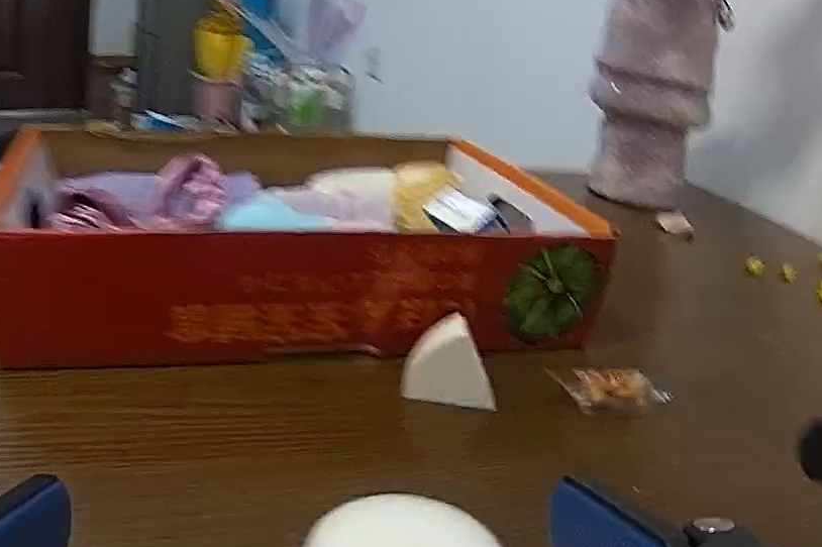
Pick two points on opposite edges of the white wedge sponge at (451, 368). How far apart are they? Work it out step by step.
True span ~ 4.4 cm
Endpoints: (447, 405), (459, 313)
Span in pixels = sqrt((459 - 447)**2 + (405 - 313)**2) = 93 px
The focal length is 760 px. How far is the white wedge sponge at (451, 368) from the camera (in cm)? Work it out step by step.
Distance from the camera = focal length * true span / span in pixels = 760 * 4.4 / 93 = 36.0 cm
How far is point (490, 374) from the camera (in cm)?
38.1
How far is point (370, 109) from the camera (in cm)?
209.3
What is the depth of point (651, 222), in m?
0.697
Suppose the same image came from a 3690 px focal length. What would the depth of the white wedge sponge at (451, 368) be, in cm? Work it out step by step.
Distance from the camera = focal length * true span / span in pixels = 3690 * 4.4 / 93 = 174.6 cm
